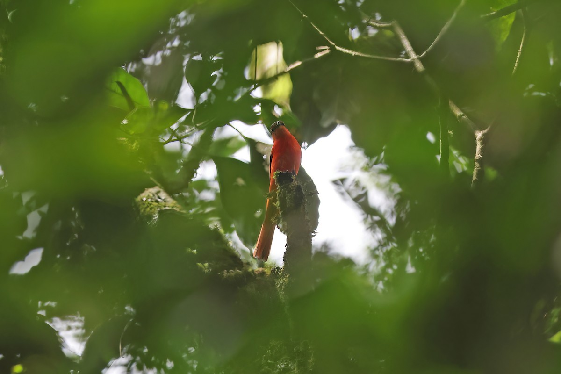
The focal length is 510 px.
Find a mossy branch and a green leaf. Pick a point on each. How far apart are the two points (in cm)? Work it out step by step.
Mossy branch: pixel (293, 221), depth ≈ 65.5 cm
Green leaf: pixel (240, 197), depth ≈ 76.2 cm
Gap in the image plane ≈ 8.1 cm
Depth gap = 76.2 − 65.5 = 10.7 cm
Distance = √(gap in the image plane² + depth gap²) = √(8.1² + 10.7²) = 13.4 cm
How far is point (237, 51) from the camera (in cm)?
65.6
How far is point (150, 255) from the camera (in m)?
0.571
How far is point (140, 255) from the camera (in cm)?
56.6
